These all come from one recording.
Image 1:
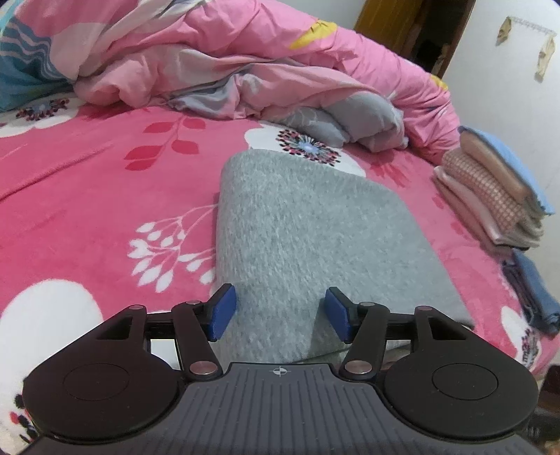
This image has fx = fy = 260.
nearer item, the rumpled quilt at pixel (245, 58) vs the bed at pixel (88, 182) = the bed
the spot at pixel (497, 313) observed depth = 30 centimetres
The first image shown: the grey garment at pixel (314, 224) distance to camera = 22 centimetres
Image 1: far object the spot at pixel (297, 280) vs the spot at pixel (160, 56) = the spot at pixel (160, 56)
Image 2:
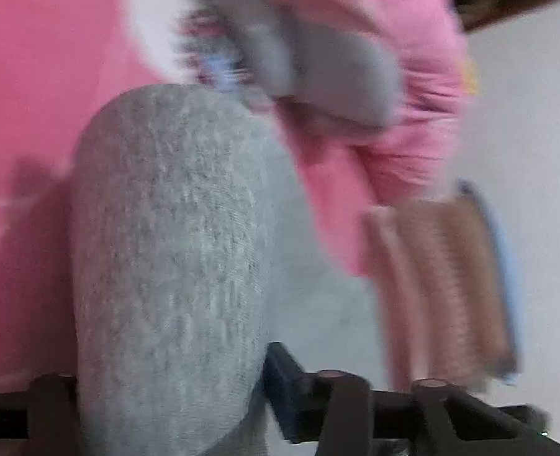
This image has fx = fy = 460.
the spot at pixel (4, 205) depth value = 15 centimetres
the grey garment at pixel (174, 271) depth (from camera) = 11 centimetres
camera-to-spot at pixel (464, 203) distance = 64 centimetres
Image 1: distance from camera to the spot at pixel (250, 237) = 19 centimetres
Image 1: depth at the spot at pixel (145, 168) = 30 centimetres
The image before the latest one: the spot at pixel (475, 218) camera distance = 49 centimetres
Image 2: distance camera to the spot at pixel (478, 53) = 193 centimetres
